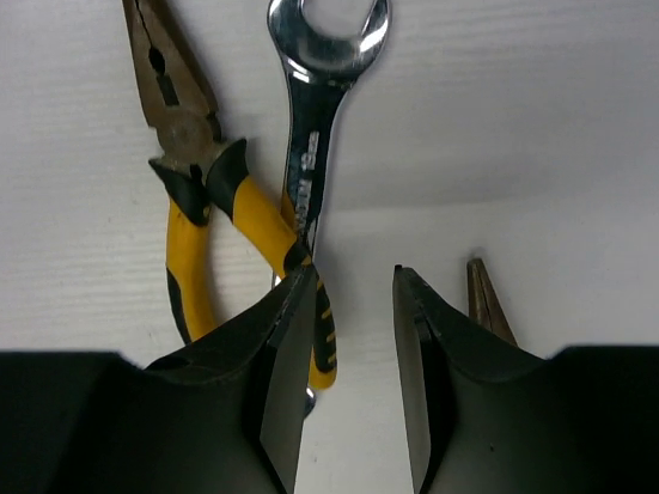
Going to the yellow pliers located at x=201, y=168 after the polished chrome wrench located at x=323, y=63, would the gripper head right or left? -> left
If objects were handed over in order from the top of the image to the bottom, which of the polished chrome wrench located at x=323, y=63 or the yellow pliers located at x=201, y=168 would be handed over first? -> the polished chrome wrench
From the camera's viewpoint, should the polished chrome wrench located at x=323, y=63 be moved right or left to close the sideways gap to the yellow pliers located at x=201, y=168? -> left
